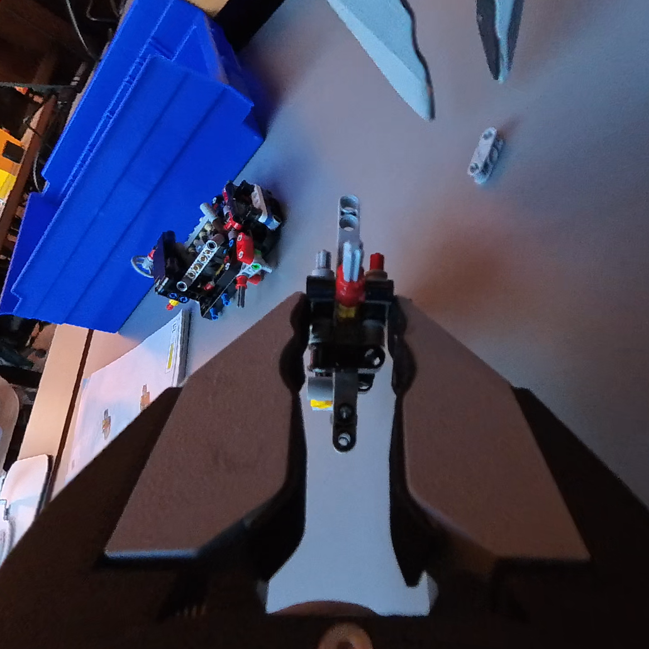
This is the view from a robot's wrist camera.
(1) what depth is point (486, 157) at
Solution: 19.9 centimetres.
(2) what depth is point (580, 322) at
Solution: 15.2 centimetres.
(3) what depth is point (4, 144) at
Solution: 209.8 centimetres.
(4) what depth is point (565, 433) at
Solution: 8.0 centimetres.
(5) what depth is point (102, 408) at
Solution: 43.4 centimetres.
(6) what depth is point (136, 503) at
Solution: 7.1 centimetres.
